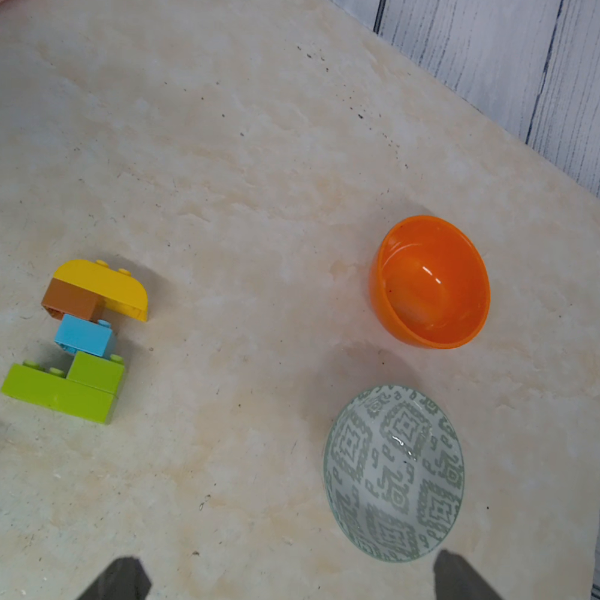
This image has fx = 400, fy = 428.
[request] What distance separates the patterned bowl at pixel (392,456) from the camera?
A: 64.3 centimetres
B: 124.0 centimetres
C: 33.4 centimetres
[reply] C
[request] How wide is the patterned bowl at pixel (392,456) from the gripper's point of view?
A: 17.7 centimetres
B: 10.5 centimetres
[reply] B
